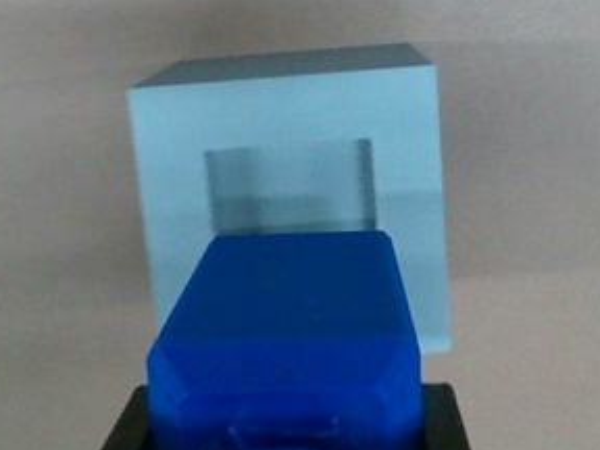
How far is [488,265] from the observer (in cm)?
32.6

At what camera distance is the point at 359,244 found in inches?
7.68

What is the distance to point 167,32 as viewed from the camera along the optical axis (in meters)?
0.305

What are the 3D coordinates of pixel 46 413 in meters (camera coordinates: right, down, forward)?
(-0.105, 0.077, 0.351)

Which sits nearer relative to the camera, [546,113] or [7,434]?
[546,113]

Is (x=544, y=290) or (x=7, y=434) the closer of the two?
(x=544, y=290)

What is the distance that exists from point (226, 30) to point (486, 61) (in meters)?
0.101

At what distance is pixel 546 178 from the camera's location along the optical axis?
0.315 m

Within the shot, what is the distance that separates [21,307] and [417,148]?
0.188 m

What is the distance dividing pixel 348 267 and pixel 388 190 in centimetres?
6.4

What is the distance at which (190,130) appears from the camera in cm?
23.5

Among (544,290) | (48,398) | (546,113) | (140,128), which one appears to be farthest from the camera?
(48,398)

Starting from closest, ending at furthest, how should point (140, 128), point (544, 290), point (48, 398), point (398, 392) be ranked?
point (398, 392) → point (140, 128) → point (544, 290) → point (48, 398)

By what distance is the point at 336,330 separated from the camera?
0.488ft

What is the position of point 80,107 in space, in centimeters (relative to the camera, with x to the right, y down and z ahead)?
(-8.5, -4.6, 31.5)

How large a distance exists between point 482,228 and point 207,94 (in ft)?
0.459

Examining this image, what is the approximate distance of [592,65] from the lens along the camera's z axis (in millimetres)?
302

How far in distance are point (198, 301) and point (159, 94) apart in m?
0.088

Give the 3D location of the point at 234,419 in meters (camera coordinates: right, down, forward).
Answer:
(-0.010, 0.031, 0.137)

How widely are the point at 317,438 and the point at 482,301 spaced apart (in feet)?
0.675

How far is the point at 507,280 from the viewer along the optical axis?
327 mm

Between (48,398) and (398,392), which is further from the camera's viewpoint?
(48,398)

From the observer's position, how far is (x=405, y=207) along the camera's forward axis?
240mm
